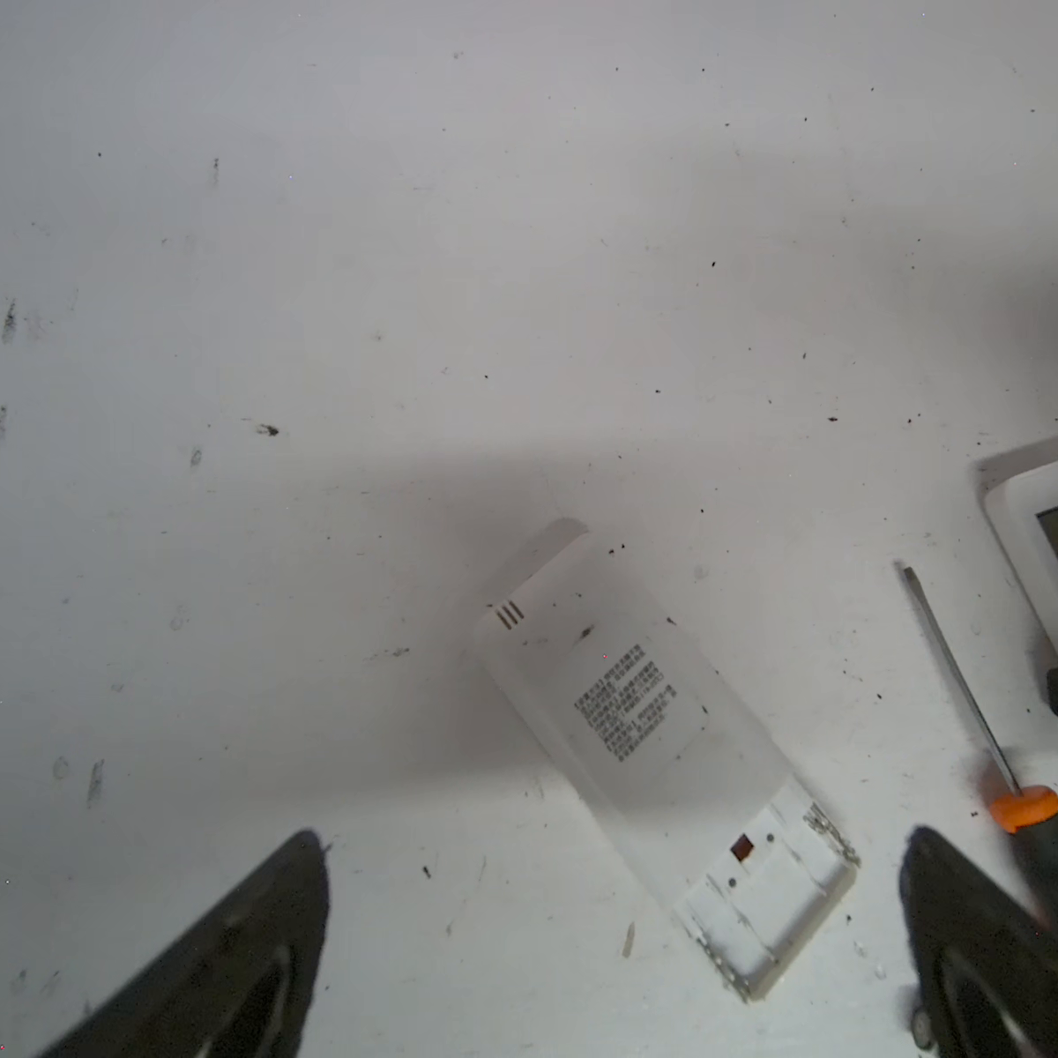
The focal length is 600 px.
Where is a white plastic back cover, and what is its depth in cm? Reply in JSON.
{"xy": [729, 843], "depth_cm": 17.0}
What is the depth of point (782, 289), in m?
0.25
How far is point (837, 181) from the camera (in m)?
0.28
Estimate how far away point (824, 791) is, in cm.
19.2
